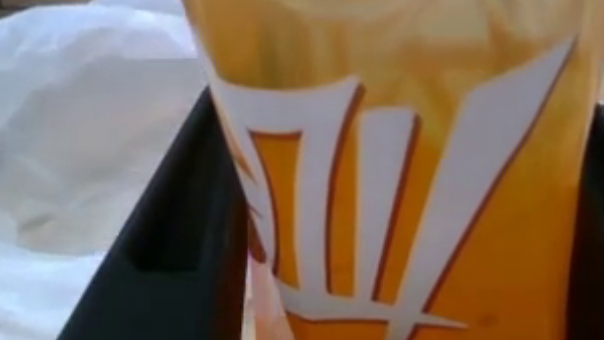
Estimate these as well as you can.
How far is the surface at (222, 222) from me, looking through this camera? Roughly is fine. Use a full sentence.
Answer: The distance between the lens and the surface at (222, 222) is 9 cm.
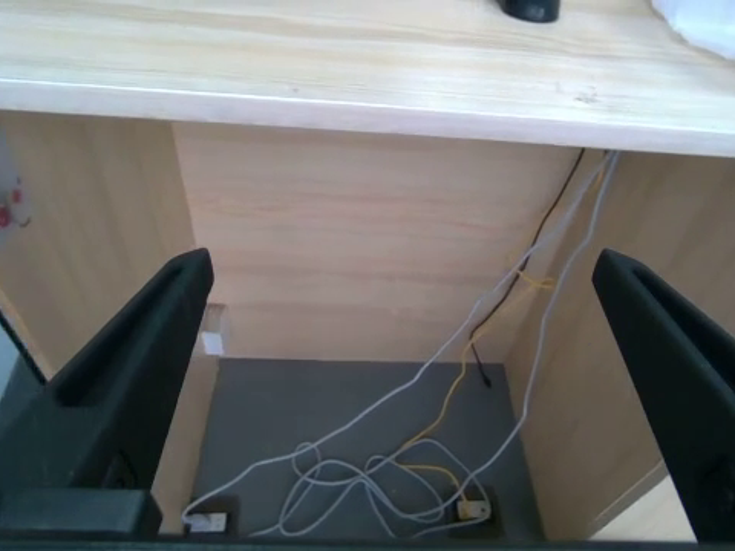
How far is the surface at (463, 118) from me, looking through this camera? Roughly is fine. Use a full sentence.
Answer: The distance between the lens and the surface at (463, 118) is 30 cm.
